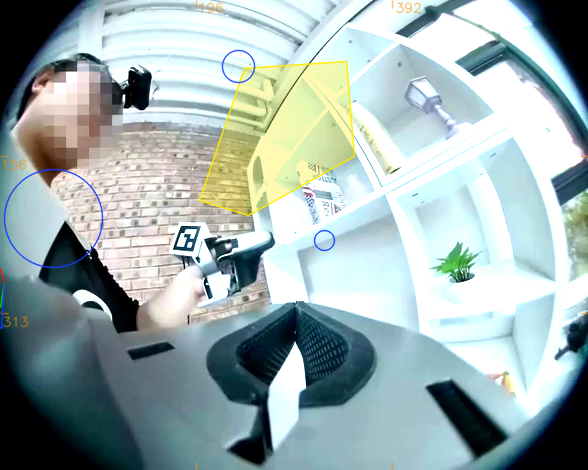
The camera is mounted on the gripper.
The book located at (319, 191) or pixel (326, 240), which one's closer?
the book located at (319, 191)
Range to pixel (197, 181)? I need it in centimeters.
81.4 centimeters
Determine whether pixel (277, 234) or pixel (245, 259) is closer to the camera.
pixel (245, 259)
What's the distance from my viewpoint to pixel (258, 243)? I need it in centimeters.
24.5 centimeters
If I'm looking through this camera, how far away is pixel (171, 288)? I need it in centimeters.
21.2 centimeters
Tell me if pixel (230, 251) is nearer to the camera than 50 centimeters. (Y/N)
Y
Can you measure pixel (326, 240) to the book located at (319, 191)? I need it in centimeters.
34.4 centimeters
